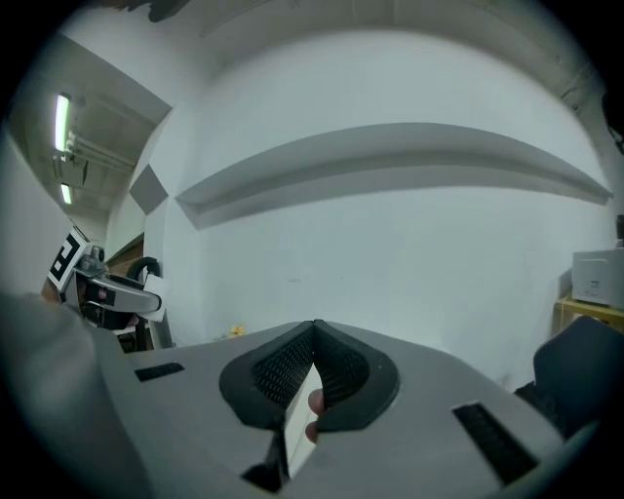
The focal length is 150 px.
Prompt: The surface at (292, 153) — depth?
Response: About 17.7 inches

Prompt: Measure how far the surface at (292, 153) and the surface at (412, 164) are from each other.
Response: About 17.3 inches

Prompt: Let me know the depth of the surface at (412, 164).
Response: About 17.4 inches

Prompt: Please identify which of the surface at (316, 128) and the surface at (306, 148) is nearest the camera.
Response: The surface at (316, 128)

